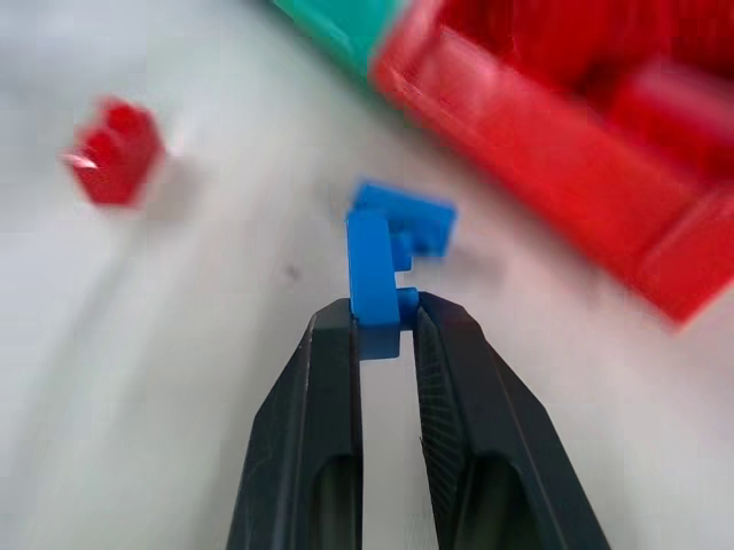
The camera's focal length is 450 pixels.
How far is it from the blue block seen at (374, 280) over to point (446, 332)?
2.2 cm.
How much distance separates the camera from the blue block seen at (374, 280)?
9.3 cm.
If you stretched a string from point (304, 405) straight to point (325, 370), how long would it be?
0.7 cm.
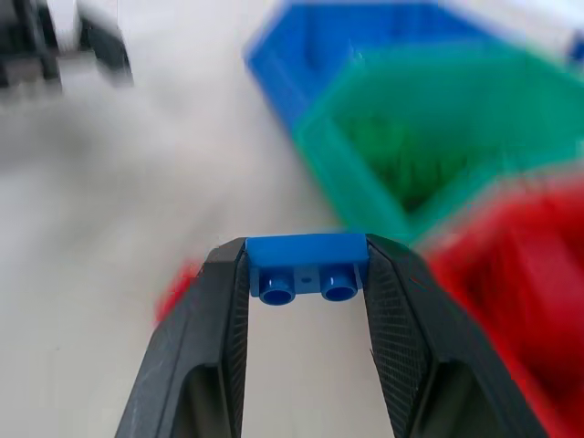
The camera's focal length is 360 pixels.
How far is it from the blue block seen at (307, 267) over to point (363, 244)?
1.6 cm.
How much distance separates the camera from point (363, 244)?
9.1 cm.
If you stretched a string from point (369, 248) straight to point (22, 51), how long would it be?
22.5 cm.
